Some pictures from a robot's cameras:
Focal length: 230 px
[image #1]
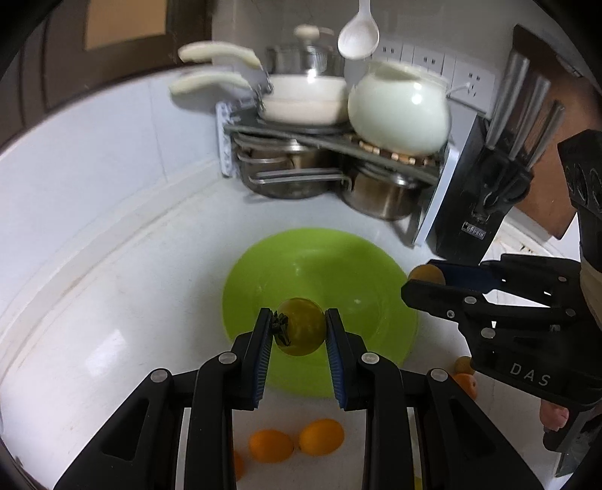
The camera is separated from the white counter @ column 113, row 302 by 9.1 in.
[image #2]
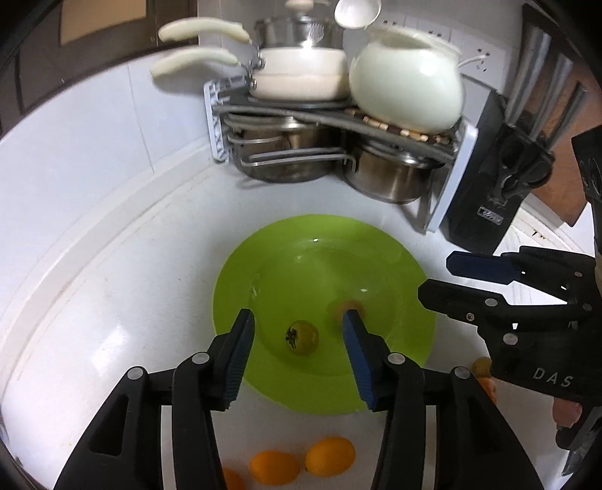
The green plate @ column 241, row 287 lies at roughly 8.6 in from the camera.
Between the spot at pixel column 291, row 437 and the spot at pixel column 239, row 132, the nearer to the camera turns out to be the spot at pixel column 291, row 437.
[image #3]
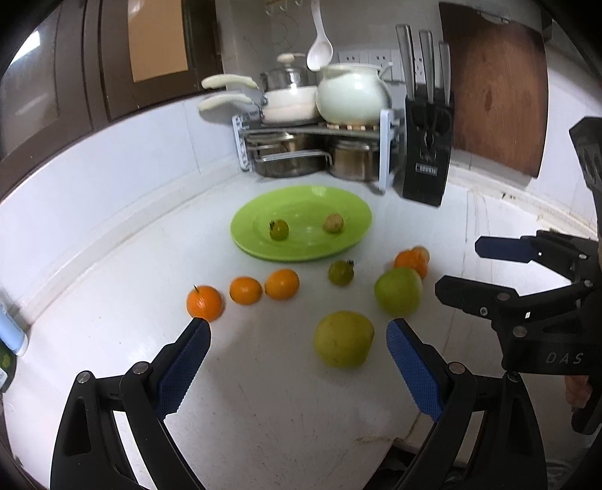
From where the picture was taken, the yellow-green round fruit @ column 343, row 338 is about 6.3 in away.
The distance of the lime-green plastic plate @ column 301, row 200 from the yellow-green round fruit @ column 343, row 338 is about 12.1 in.
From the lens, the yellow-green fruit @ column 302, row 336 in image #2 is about 6.8 in away.
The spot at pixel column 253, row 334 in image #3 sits 8.6 in from the camera.
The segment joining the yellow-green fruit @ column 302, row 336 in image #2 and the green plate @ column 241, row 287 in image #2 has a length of 3.2 in.
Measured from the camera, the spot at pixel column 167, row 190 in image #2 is 13.4 in away.
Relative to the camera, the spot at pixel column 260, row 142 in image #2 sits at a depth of 10.6 in.
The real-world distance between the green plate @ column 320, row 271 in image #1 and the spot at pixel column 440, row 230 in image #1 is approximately 8.6 in.
